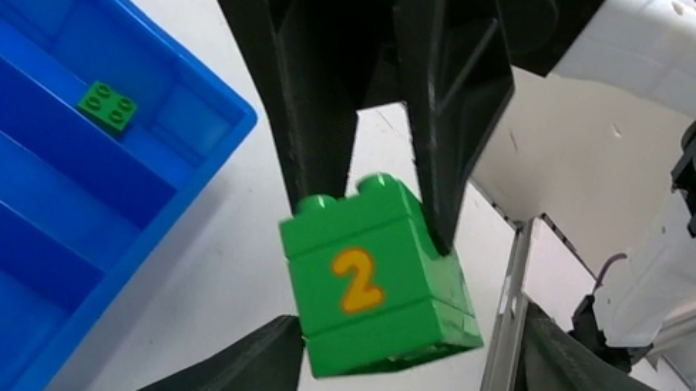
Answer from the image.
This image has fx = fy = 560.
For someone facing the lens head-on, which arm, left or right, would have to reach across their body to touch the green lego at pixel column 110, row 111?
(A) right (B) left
B
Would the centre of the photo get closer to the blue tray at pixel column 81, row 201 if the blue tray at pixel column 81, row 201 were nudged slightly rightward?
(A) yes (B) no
A
